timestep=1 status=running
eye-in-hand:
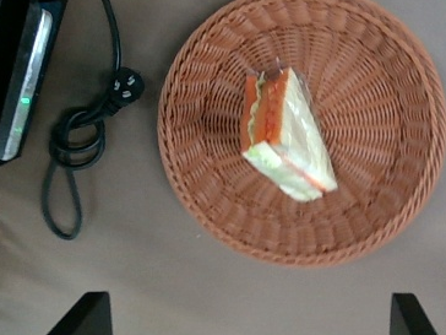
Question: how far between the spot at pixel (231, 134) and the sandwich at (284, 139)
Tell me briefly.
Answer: Somewhere around 5.2 inches.

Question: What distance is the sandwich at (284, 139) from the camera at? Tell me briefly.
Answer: Somewhere near 15.9 inches.

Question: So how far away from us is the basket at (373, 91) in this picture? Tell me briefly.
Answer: It's about 19.0 inches away.

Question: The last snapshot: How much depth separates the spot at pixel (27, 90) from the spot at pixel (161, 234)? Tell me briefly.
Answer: Around 5.3 inches, I think.

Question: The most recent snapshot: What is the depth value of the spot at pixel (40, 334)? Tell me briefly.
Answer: Roughly 26.6 inches from the viewpoint.

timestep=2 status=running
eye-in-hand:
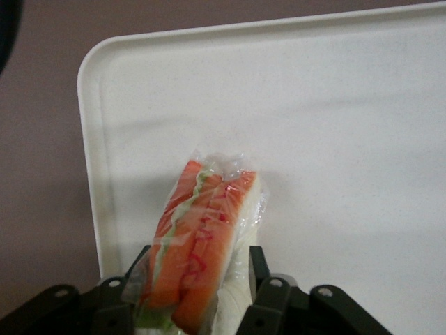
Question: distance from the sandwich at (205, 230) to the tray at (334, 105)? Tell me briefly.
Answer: My estimate is 5.1 inches.

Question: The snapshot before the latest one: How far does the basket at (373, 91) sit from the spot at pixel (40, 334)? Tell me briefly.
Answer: Close to 20.9 inches.

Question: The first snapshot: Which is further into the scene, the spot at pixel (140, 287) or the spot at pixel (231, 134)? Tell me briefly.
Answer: Probably the spot at pixel (140, 287).

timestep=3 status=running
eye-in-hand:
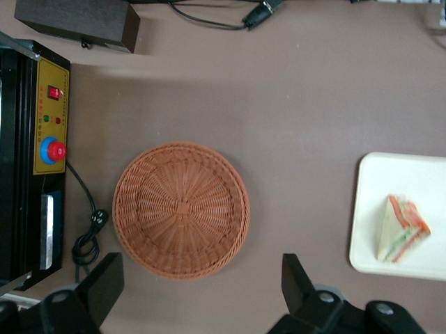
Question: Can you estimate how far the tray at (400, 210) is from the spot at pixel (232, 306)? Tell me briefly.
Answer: About 16.9 inches.

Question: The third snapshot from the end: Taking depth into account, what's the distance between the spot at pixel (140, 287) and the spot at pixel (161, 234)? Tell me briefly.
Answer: Around 3.2 inches.

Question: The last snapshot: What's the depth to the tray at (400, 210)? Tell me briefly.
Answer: Maybe 22.4 inches.

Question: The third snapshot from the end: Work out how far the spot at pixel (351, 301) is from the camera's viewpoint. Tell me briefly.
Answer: Roughly 22.9 inches from the viewpoint.

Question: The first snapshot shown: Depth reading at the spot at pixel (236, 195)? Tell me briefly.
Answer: Somewhere near 21.7 inches.

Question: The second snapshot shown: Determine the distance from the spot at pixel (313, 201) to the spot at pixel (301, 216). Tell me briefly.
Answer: 0.6 inches or so.

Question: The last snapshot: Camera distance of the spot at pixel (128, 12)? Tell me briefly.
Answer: It's 21.5 inches away.

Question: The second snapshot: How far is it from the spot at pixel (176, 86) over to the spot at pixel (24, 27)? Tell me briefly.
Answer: It's about 4.9 inches.

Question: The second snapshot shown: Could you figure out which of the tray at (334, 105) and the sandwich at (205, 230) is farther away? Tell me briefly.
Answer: That's the tray.

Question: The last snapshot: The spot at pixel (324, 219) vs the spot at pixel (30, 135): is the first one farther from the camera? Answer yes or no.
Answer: Yes

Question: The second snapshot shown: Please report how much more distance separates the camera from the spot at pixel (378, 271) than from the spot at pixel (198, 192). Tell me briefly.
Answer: 1.6 inches.

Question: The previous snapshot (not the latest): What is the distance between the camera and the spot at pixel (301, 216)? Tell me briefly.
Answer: It's about 8.0 inches away.

